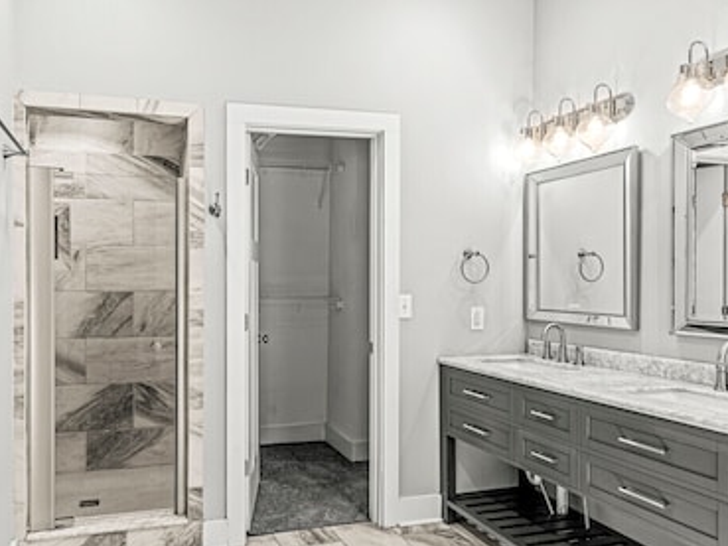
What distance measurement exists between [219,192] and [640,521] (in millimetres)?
2098

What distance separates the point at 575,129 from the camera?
3.35m

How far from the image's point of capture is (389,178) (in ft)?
11.0

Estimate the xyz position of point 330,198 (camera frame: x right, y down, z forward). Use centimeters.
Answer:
(-28, -57, 502)

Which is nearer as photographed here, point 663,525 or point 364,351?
point 663,525

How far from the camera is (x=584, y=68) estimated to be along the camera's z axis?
11.2ft

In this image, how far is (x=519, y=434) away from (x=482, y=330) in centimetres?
79

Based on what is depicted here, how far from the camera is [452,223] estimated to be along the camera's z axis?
3538 millimetres

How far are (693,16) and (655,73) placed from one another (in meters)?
0.25

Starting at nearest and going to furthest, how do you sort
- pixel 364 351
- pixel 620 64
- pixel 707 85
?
pixel 707 85 < pixel 620 64 < pixel 364 351

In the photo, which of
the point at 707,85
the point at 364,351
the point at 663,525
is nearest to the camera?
the point at 663,525

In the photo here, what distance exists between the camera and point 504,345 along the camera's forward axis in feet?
12.0

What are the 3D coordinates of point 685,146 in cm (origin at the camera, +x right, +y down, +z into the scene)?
(127, -51, 288)

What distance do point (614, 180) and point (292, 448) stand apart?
2878 mm

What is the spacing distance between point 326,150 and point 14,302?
2.88 metres

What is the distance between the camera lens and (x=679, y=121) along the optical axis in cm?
293

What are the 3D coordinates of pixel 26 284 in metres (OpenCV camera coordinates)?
(-1.50, 0.05, 2.69)

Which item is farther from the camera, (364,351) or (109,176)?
(364,351)

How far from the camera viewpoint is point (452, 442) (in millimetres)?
3460

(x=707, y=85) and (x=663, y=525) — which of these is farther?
(x=707, y=85)

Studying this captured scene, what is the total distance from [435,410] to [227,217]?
1.49 m

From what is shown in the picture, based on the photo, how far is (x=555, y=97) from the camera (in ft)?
11.8

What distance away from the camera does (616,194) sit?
319 centimetres
